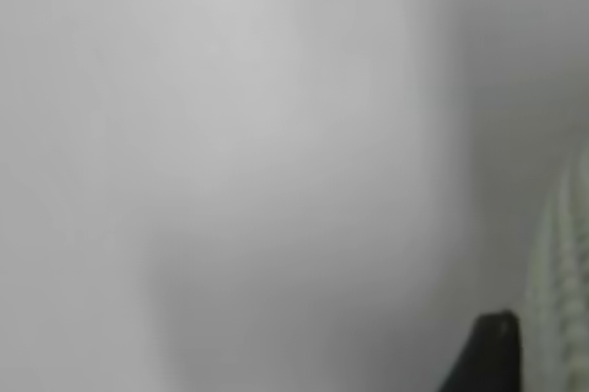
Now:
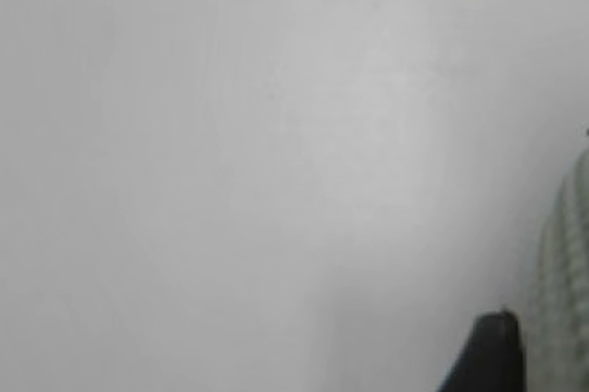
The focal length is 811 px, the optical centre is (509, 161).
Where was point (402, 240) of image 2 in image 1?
[269, 69]
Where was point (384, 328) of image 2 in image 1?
[258, 199]
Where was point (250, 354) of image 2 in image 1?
[57, 253]
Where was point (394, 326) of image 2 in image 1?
[273, 195]
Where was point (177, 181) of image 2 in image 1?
out of view
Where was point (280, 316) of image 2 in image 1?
[93, 195]
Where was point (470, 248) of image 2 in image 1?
[375, 75]
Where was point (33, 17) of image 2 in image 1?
out of view
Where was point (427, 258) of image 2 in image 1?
[311, 94]
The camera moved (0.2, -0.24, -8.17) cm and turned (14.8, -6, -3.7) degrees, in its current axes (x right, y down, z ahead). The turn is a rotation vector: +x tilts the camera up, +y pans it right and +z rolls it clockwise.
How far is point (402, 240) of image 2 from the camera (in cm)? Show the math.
In image 1: (269, 69)
Lens distortion: small
Corrected for the turn = (269, 69) rotated by (-14.8, 6, 3.7) degrees = (358, 267)
Shift in x = 358 − 402 = -44 px
Pixels from centre = 358 − 509 = -151 px
Depth = (focal length × move right − pixels from centre × move ahead) / shift = (811 × 0.2 − (-151) × (-8.17)) / (-44) = (162.2 − 1233.67) / (-44) = -1071.47 / (-44) = 24.4 cm
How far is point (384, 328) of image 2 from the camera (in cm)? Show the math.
In image 1: (258, 199)
Lens distortion: small
Corrected for the turn = (258, 199) rotated by (-14.8, 6, 3.7) degrees = (331, 398)
Shift in y = 398 − 328 = 70 px
Pixels from centre = 398 − 161 = 237 px
Depth = (focal length × move down − pixels from centre × move ahead) / shift = (811 × (-0.24) − 237 × (-8.17)) / 70 = (-194.64 − (-1936.29)) / 70 = 1741.65 / 70 = 24.9 cm
